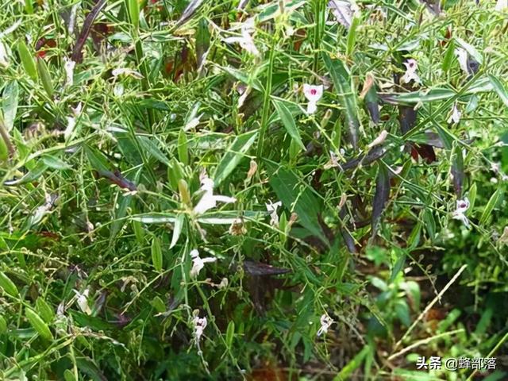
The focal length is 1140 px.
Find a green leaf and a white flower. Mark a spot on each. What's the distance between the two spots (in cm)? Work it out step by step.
Green leaf: pixel (345, 95), depth ≈ 52.5 cm
White flower: pixel (209, 197), depth ≈ 49.1 cm
Offset across the image ≈ 7.7 cm
Depth offset = 52.5 - 49.1 = 3.4 cm
Straight-line distance = √(offset across the image² + depth offset²) = √(7.7² + 3.4²) = 8.4 cm
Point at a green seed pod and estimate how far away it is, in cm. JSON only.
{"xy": [27, 60], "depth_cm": 50.5}
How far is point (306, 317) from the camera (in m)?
0.638
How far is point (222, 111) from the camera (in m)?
0.618
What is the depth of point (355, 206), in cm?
65.2
